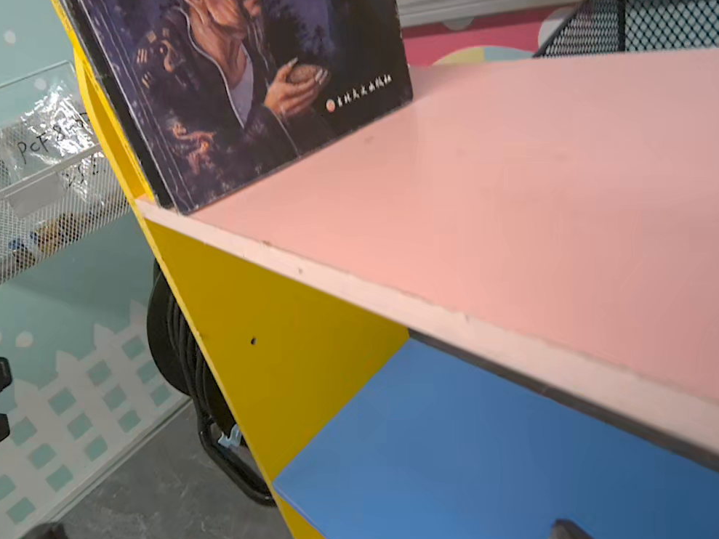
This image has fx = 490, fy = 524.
Prompt: Which is closer to the camera if you compare pixel (x=343, y=441) and pixel (x=339, y=125)?
a) pixel (x=339, y=125) b) pixel (x=343, y=441)
Response: a)

Prompt: How far away does pixel (x=486, y=22) sit from the point where this was shot?
a) 51.6 cm b) 27.5 cm c) 96.6 cm
Response: a)

Prompt: Roughly how far is pixel (x=343, y=441) from pixel (x=339, y=125) in the actual scene?
a) 59.4 cm b) 27.6 cm c) 40.5 cm d) 87.0 cm
Response: b)

Prompt: How far off is pixel (x=485, y=333) from whoever took this picture?
a) 70.3 cm b) 13.7 cm c) 23.6 cm d) 40.7 cm
Response: b)

Prompt: Estimate how far from the lens pixel (x=272, y=46) is.
a) 24.5 cm b) 8.9 cm c) 14.7 cm d) 5.3 cm
Response: a)

Prompt: Of pixel (x=592, y=211) and pixel (x=579, y=513), which is a longer way from the camera?
a) pixel (x=579, y=513) b) pixel (x=592, y=211)
Response: a)

